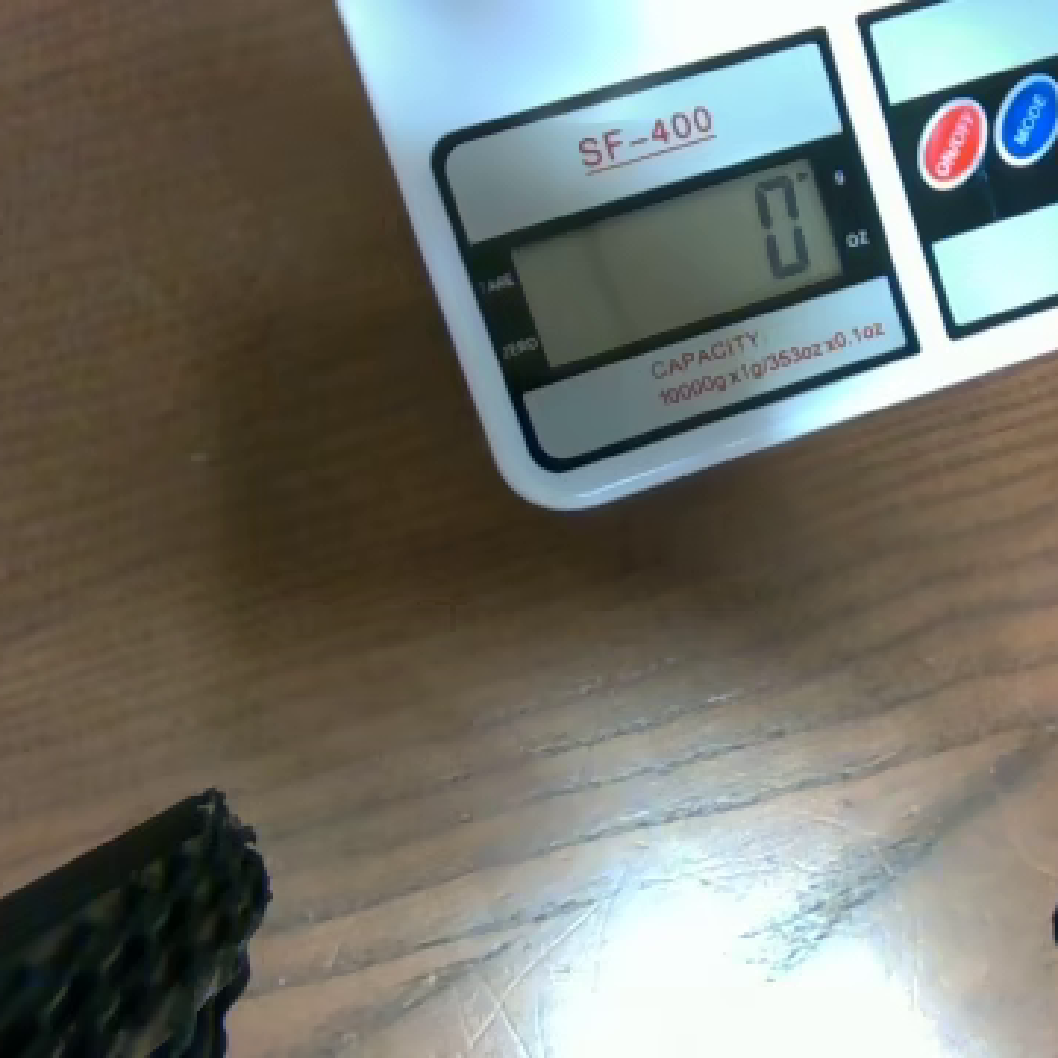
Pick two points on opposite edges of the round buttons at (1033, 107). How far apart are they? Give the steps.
Actual size ≈ 1.6 cm
Edge pixels: (1012, 164), (1046, 76)
Size in the image = √((1046 - 1012)² + (164 - 76)²) = 94 px
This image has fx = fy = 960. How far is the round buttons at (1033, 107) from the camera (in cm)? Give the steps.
Depth = focal length · actual size / size in the image = 960 · 1.6 / 94 = 16.3 cm
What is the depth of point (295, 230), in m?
0.17
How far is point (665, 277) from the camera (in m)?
0.15
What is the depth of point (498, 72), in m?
0.15
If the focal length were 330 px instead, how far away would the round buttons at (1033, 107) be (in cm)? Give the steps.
Depth = focal length · actual size / size in the image = 330 · 1.6 / 94 = 5.6 cm
